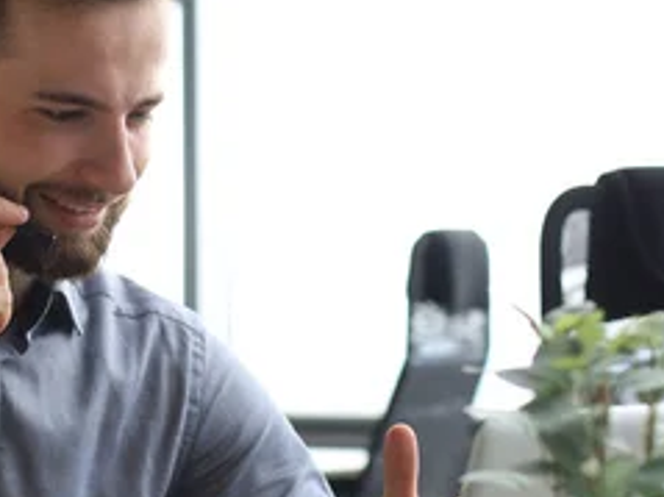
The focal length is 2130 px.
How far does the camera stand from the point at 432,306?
342cm

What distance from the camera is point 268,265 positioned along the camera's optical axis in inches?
195

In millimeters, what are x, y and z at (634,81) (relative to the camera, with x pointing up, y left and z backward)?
(344, -624, -4520)

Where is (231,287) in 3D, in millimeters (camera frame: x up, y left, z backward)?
(-91, 233, -4990)

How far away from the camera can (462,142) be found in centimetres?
470

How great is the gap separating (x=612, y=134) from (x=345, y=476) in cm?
114

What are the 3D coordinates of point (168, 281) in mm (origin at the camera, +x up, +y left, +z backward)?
(-79, 389, -5066)

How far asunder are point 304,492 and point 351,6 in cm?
301

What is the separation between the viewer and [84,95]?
1752 mm

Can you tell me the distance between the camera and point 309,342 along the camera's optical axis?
487 centimetres

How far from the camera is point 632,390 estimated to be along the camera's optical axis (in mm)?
1027

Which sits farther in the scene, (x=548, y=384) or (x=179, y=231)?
(x=179, y=231)

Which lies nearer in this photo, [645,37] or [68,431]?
[68,431]

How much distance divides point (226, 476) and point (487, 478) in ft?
2.99

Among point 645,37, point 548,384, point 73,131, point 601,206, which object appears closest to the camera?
point 548,384

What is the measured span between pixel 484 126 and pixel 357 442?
76 cm

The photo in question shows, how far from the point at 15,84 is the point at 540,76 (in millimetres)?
2954

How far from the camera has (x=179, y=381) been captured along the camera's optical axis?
74.9 inches

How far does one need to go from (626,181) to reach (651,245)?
9cm

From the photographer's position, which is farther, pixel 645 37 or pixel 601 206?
pixel 645 37

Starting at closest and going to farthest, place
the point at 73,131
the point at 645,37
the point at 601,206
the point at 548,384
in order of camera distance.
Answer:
1. the point at 548,384
2. the point at 73,131
3. the point at 601,206
4. the point at 645,37

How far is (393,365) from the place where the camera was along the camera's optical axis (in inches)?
189

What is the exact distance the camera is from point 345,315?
4.84 metres
